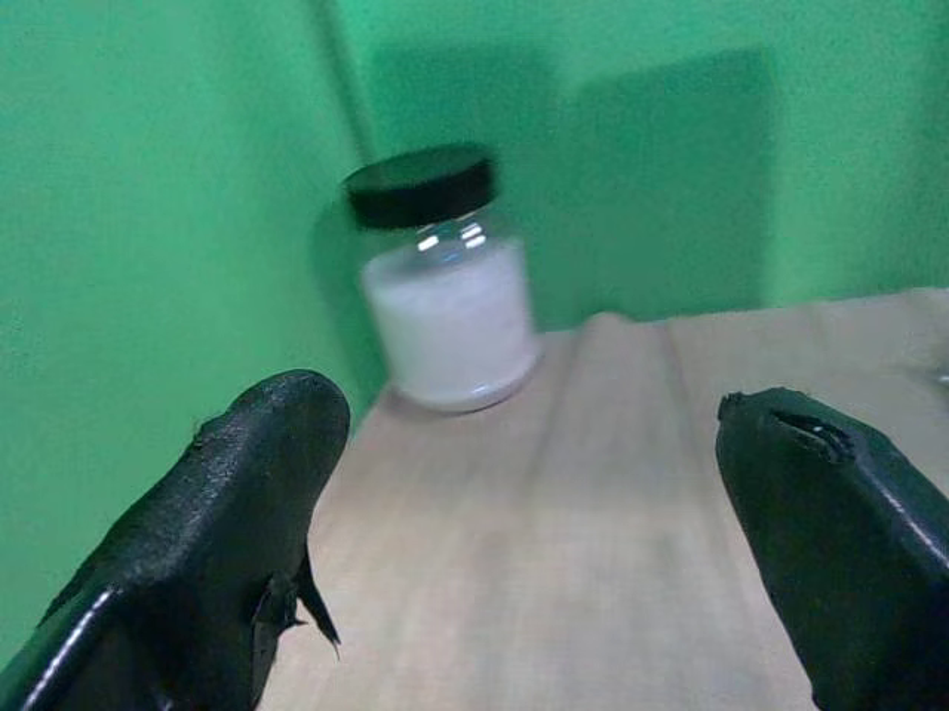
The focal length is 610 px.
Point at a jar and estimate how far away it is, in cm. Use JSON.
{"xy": [442, 262], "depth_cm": 37.3}
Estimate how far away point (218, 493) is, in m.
0.064
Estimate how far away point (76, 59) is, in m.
0.262
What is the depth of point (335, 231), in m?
0.415
